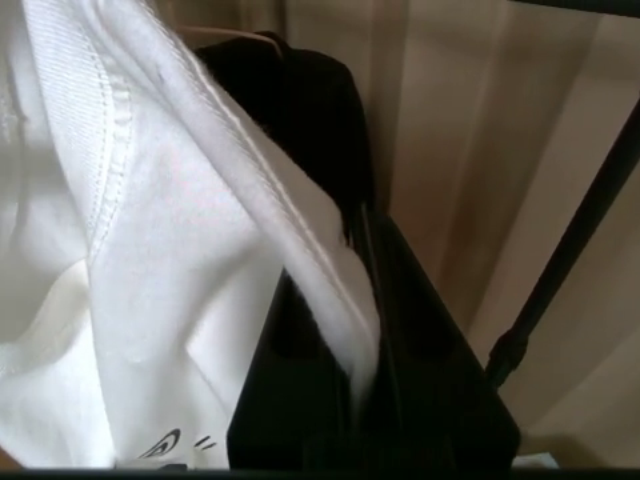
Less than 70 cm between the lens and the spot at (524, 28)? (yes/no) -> yes
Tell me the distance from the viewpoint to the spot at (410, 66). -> 56 cm
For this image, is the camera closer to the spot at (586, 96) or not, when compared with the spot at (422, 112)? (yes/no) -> yes
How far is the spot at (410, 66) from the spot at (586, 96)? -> 21 cm
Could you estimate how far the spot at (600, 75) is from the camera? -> 47 cm
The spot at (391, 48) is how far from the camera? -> 56 cm
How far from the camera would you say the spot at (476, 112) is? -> 57 cm
